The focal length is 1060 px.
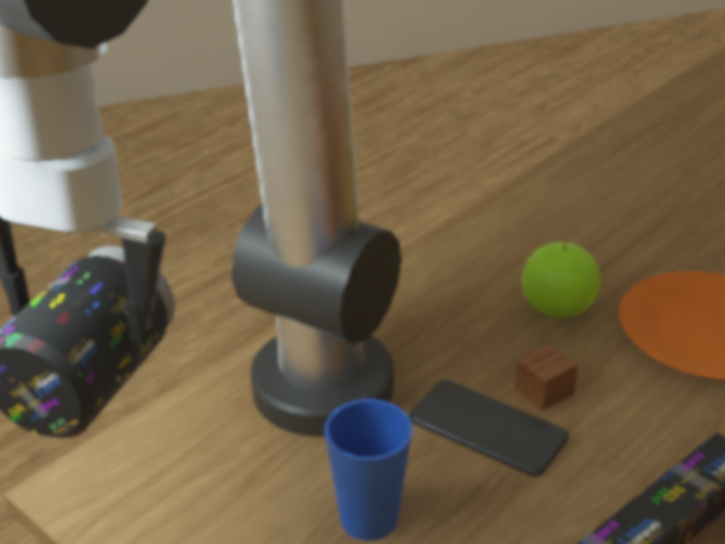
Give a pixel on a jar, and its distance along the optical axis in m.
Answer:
(70, 347), 0.663 m

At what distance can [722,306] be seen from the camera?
1.173 metres

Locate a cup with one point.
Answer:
(368, 478)

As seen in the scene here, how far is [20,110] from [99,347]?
16.1 centimetres

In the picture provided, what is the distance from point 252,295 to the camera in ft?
3.190

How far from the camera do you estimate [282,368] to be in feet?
3.387

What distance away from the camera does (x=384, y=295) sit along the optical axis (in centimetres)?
98.8

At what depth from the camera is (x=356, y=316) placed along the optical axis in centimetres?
94.8

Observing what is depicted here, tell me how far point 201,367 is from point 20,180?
1.519 metres

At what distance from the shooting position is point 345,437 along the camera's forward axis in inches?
35.52

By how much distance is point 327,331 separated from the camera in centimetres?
94.6

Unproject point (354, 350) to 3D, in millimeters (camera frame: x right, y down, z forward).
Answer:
(-8, 75, 1008)

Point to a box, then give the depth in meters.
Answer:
(664, 514), 0.873 meters

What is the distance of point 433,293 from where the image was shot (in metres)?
1.206

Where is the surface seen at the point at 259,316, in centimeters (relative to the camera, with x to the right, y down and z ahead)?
(-22.0, 9.6, 226.5)

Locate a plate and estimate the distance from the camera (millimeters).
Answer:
(711,325), 1144 millimeters
